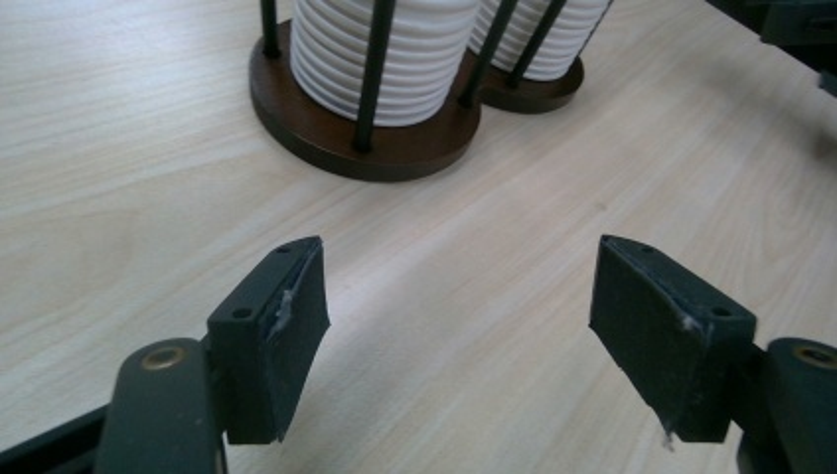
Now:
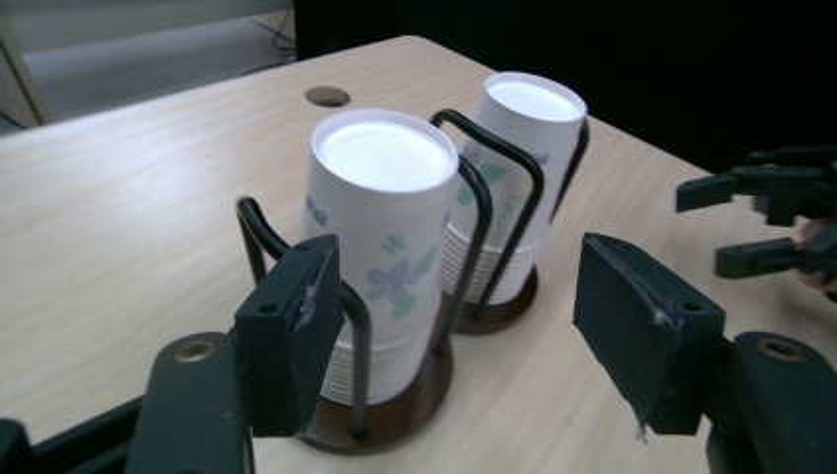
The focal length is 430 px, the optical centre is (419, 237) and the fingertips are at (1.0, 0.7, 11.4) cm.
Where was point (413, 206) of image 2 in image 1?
out of view
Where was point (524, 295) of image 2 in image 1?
[565, 81]
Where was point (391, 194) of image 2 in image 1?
out of view
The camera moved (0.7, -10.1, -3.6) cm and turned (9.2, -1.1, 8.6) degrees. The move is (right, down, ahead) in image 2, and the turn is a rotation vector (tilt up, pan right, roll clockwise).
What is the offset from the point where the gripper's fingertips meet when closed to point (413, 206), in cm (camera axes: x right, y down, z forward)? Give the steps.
Match in image 1: out of view, so can't triangulate
Depth by eye ≈ 14.5 cm
Right of the camera = (x − centre x) × depth ÷ focal length = (413 − 419) × 14.5 ÷ 430 = -0.2 cm
Down from the camera = (y − centre y) × depth ÷ focal length = (206 − 237) × 14.5 ÷ 430 = -1.0 cm
Offset = (right, down, depth) − fingertips = (-0.2, -1.0, 14.5) − (1.0, 0.7, 11.4) = (-1.2, -1.7, 3.1) cm
Would the fingertips close on that exact spot? no
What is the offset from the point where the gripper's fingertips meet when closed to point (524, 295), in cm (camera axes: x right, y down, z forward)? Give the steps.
Match in image 1: (565, 81)
Lens distortion: small
With the camera's turn undone = (565, 81) rotated by (-9.2, 1.1, -8.6) degrees = (548, 135)
Parallax in y = 135 − 295 = -160 px
Pixels from centre = 135 − 237 = -102 px
Depth = (focal length × move down − pixels from centre × move ahead) ÷ parallax = (430 × (-10.1) − (-102) × (-3.6)) ÷ (-160) = (-4343 − 367.2) ÷ (-160) = -4710.2 ÷ (-160) = 29.4 cm
Right of the camera = (x − centre x) × depth ÷ focal length = (524 − 419) × 29.4 ÷ 430 = 7.2 cm
Down from the camera = (y − centre y) × depth ÷ focal length = (295 − 237) × 29.4 ÷ 430 = 4.0 cm
Offset = (right, down, depth) − fingertips = (7.2, 4.0, 29.4) − (1.0, 0.7, 11.4) = (6.2, 3.3, 18.0) cm
Would the fingertips close on that exact spot? no
